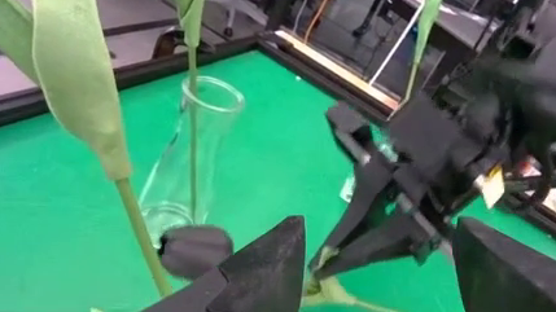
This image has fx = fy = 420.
The slim vase at x=176, y=194, when compared with the stem at x=363, y=304 in the photo, sits on the left.
Considering only the image's vertical axis, the way the slim vase at x=176, y=194 lies from the stem at x=363, y=304 is up.
